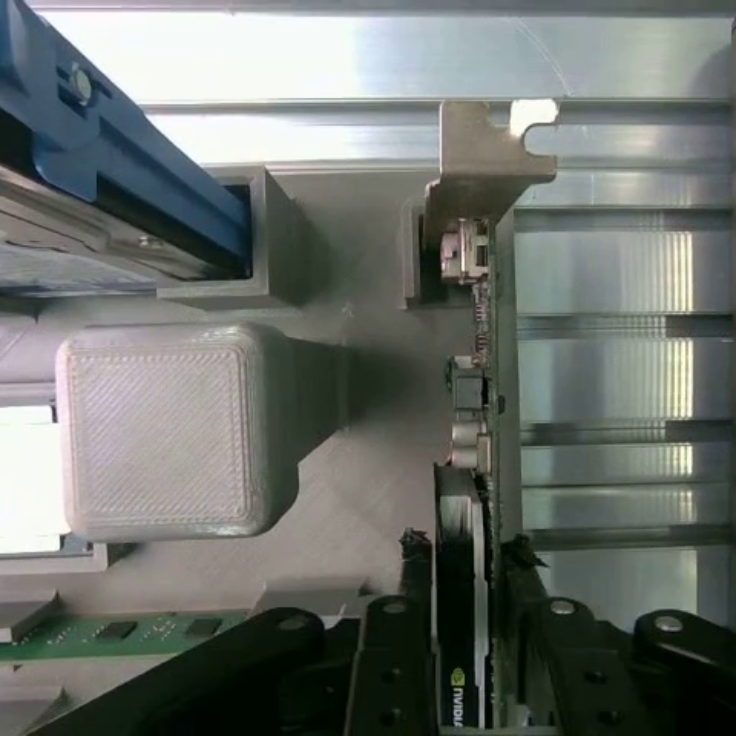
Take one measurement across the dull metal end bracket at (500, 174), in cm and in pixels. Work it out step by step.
True size ≈ 1.9 cm
Edges: (440, 173), (554, 176)
Size in pixels = sqrt((554 - 440)^2 + (176 - 173)^2) = 114 px
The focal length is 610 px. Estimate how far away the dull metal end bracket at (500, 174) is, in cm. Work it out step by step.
Distance from the camera = focal length * true size / size in pixels = 610 * 1.9 / 114 = 10.2 cm
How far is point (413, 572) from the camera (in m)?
0.128
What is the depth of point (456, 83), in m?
0.221
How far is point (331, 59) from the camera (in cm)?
22.0
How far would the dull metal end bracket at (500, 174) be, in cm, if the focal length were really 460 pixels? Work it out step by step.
Distance from the camera = focal length * true size / size in pixels = 460 * 1.9 / 114 = 7.7 cm
